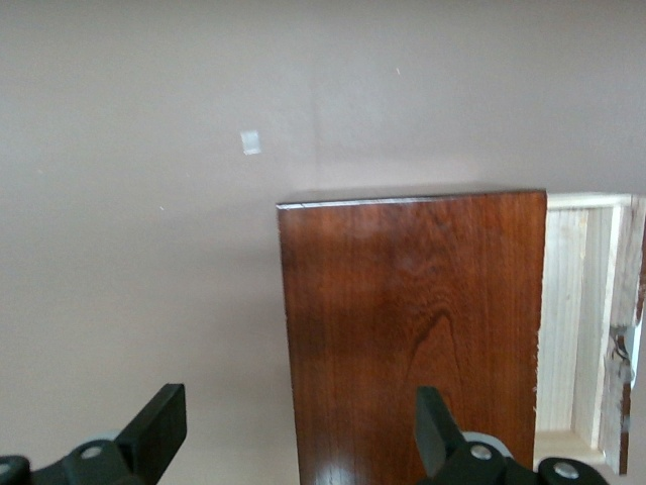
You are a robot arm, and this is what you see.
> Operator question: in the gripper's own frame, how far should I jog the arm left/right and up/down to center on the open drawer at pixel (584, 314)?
To center the open drawer at pixel (584, 314) on the tool axis, the gripper moves 32.5 cm to the right and 4.7 cm down.
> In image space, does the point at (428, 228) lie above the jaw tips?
Yes.
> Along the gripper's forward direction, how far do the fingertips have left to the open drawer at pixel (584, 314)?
The along-axis distance from the fingertips to the open drawer at pixel (584, 314) works out to 30.5 cm.
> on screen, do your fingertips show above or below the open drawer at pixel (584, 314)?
The fingertips appear below the open drawer at pixel (584, 314) in the picture.
